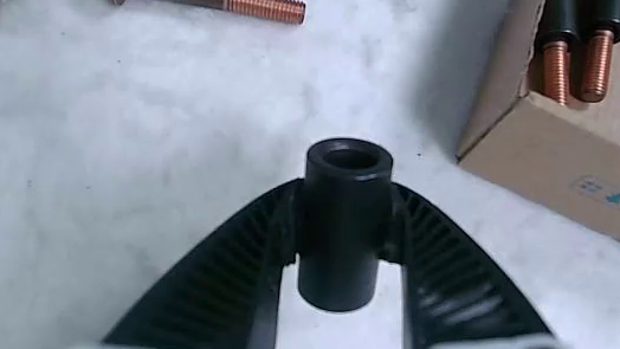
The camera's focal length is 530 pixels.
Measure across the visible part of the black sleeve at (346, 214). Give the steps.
Physical size ≈ 4.1 cm
Opposite edges: (345, 138), (349, 311)
Apparent size = sqrt((349 - 345)^2 + (311 - 138)^2) = 173 px
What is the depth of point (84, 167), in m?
0.166
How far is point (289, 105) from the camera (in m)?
0.190
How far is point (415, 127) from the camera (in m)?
0.195
